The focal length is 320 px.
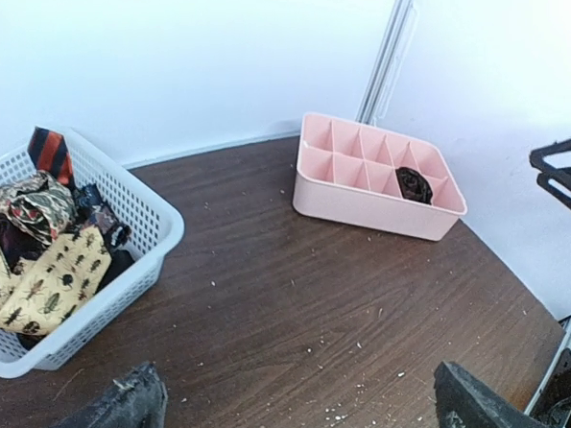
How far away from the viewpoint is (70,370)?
0.939 ft

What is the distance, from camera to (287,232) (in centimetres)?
50.7

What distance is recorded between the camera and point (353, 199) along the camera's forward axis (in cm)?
49.1

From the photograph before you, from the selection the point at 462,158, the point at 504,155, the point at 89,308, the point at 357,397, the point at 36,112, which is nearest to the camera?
the point at 89,308

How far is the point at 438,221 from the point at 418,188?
0.216ft

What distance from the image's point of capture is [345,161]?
0.57 meters

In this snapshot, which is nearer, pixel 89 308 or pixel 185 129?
pixel 89 308

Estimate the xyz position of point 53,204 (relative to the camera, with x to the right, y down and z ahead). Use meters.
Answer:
(-0.296, -0.013, 0.340)

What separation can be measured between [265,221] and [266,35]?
354mm

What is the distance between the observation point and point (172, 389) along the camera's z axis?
0.999ft

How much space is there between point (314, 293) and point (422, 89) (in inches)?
22.30

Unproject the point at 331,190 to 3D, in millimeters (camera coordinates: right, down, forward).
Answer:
(69, -36, 483)

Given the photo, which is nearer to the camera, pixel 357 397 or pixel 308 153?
pixel 357 397

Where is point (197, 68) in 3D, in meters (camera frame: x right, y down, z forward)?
(-0.160, -0.262, 0.528)

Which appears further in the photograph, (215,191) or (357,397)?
(215,191)

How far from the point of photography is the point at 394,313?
429mm

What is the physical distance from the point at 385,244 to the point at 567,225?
39.2cm

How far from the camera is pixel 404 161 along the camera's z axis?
672mm

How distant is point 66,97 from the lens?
0.42 meters

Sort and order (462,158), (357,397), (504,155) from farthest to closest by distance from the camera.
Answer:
(462,158) > (504,155) > (357,397)

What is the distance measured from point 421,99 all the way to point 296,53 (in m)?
0.33

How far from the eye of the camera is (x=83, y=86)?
16.95 inches

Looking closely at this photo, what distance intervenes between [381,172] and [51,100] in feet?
1.95
